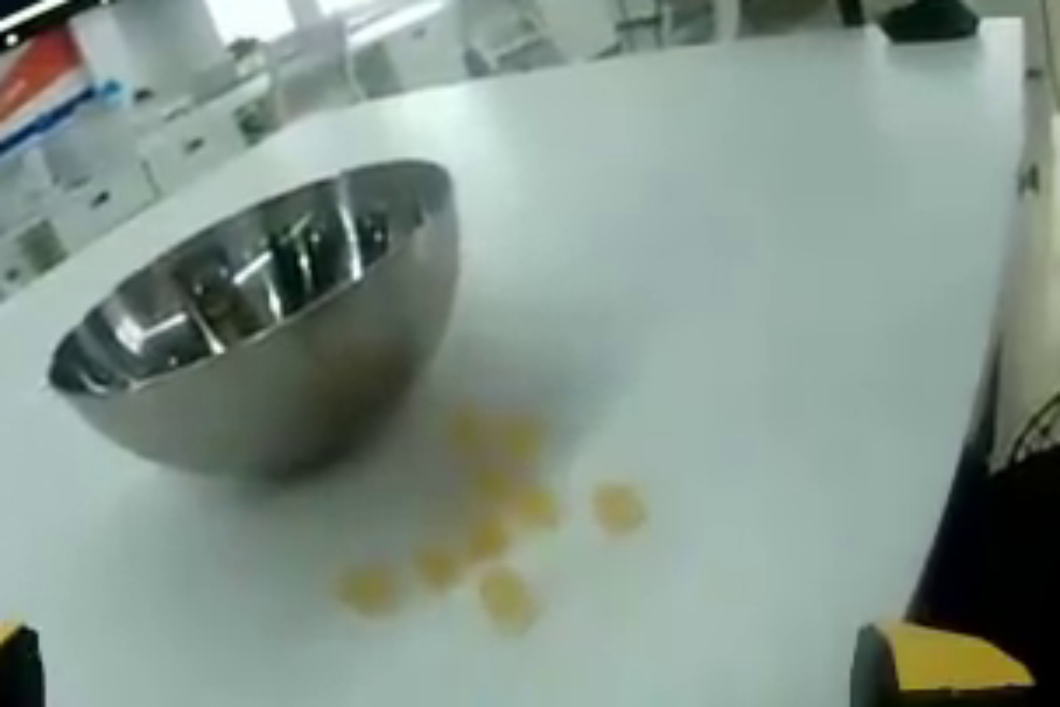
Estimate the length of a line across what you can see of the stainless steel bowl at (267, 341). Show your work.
Actual size ≈ 15.4 cm
Edges: (106, 433), (456, 242)
Size in the image = √((456 - 106)² + (433 - 242)²) = 399 px
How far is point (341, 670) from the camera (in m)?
0.210
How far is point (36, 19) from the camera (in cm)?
541.4
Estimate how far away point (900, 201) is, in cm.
33.3
